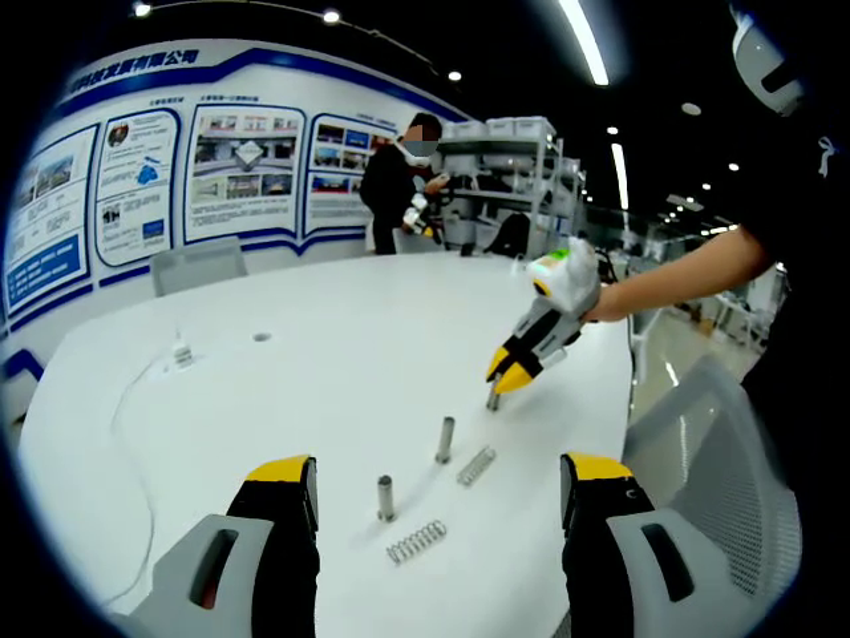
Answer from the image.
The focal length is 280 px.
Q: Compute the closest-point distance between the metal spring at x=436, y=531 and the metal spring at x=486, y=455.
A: 2.2 inches
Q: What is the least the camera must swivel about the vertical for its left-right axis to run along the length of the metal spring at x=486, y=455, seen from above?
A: 49 degrees
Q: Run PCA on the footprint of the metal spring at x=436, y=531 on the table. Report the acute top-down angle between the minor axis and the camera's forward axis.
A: 39 degrees
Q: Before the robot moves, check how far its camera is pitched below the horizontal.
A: 22 degrees
